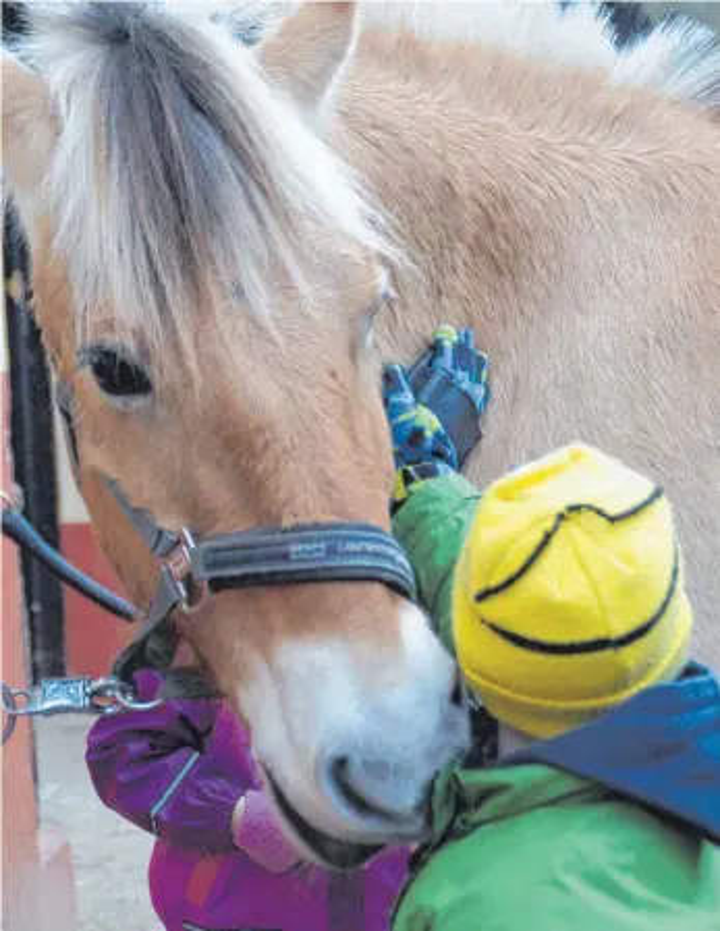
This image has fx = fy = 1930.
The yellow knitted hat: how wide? 0.19m
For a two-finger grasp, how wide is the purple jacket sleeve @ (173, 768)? 0.13m
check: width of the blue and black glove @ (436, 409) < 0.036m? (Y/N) N
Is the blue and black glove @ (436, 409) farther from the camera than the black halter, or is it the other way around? The blue and black glove
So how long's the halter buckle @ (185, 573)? 0.06m
